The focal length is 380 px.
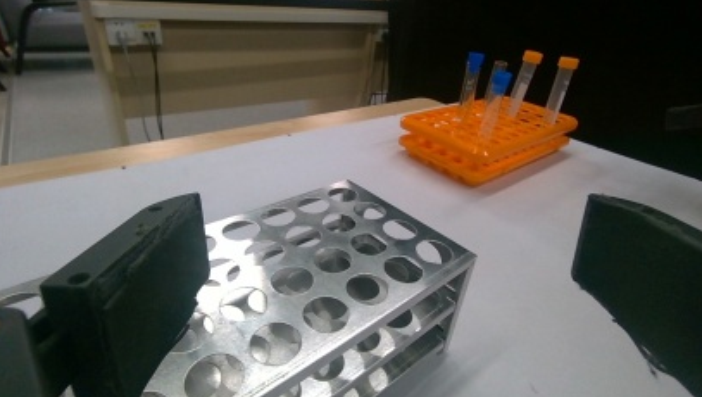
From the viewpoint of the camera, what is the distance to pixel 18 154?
1823 millimetres

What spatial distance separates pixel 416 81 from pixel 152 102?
1063 mm

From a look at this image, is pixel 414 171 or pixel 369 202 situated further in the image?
pixel 414 171

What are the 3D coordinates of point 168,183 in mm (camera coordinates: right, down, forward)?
(-181, -15, 370)

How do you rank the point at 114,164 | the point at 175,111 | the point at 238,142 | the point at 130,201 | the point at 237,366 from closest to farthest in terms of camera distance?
the point at 237,366 < the point at 130,201 < the point at 114,164 < the point at 238,142 < the point at 175,111

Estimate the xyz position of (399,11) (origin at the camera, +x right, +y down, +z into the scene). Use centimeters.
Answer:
(19.2, -74.2, 148.3)

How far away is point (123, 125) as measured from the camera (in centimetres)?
144.8

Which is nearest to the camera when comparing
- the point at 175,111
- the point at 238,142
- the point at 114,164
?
the point at 114,164

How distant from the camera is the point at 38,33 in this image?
10.018ft

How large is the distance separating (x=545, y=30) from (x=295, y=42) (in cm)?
101.8

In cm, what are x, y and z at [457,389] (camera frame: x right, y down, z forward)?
(6.0, 10.7, 20.9)

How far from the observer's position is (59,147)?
6.304ft

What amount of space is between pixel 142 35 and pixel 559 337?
5.048 feet

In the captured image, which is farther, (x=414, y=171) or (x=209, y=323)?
(x=414, y=171)

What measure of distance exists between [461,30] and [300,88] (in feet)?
2.57

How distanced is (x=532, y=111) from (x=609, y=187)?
149 mm

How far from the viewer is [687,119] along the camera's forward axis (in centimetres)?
39.6

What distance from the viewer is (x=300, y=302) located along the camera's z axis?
154mm

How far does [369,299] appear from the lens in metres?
0.16

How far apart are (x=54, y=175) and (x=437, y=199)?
41.2 centimetres

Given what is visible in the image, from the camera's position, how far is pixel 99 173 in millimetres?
374

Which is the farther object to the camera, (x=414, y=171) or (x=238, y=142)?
(x=238, y=142)

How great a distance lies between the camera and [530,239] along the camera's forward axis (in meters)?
0.34
